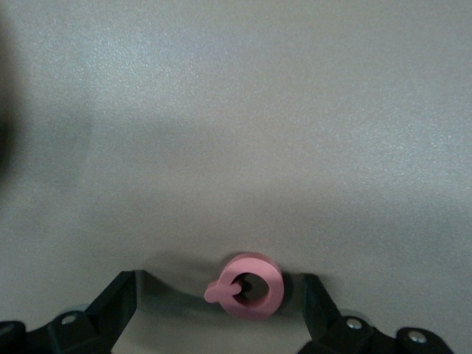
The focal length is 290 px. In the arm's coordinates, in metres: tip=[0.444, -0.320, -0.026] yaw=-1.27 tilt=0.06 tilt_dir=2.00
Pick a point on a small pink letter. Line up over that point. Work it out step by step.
Small pink letter: at (246, 287)
Going straight down, the gripper lands at: (220, 288)
Offset right in the picture ≈ 0.017 m
Offset up in the picture ≈ 0.010 m
Picture right, in the arm's axes = (cos(yaw), sin(yaw)) = (cos(-1.27), sin(-1.27)) = (0.296, -0.955)
Picture up, in the arm's axes = (-sin(yaw), cos(yaw)) = (0.955, 0.296)
Move = offset right × picture right + offset up × picture up = 0.017 × (0.296, -0.955) + 0.010 × (0.955, 0.296) = (0.015, -0.013) m
Goal = tip + move = (0.444, -0.320) + (0.015, -0.013) = (0.459, -0.333) m
Length of the move = √(0.015² + (-0.013)²) = 0.01985 m
Already lined up (within 0.02 m)? 0.01985 < 0.02, so yes
